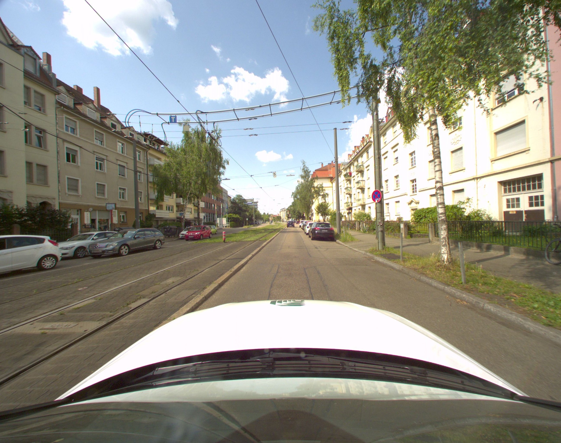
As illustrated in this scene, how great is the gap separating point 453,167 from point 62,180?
122 feet

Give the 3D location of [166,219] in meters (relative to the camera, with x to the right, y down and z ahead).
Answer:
(-22.26, -0.19, 39.51)

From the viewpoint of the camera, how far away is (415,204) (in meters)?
22.8

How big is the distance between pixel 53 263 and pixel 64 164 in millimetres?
20609

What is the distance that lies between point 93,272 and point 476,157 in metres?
22.4

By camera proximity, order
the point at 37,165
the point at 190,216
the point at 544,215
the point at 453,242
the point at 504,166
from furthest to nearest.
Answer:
the point at 190,216, the point at 37,165, the point at 504,166, the point at 544,215, the point at 453,242

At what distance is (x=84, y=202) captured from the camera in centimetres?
2371

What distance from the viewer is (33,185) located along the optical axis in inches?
756

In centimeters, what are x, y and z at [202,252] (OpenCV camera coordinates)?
(-418, 162, 1069)

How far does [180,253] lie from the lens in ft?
35.8

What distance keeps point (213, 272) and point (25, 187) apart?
22685 mm

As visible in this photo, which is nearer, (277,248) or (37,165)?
(277,248)

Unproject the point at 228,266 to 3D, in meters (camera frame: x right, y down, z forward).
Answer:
(-1.86, 1.52, 7.01)

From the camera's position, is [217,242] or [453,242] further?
[217,242]

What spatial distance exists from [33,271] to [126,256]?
2.94 metres

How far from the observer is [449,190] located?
1767 cm

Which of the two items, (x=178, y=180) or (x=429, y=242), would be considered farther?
(x=178, y=180)

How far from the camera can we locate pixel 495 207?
13.7 meters

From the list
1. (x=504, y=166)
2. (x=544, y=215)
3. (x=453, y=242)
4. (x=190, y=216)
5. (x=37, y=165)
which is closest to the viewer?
(x=453, y=242)

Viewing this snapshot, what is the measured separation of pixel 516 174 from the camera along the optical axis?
40.6 ft

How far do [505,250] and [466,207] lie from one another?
10.9 metres

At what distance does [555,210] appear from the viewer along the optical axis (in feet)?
34.7

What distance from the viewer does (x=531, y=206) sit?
44.1 feet
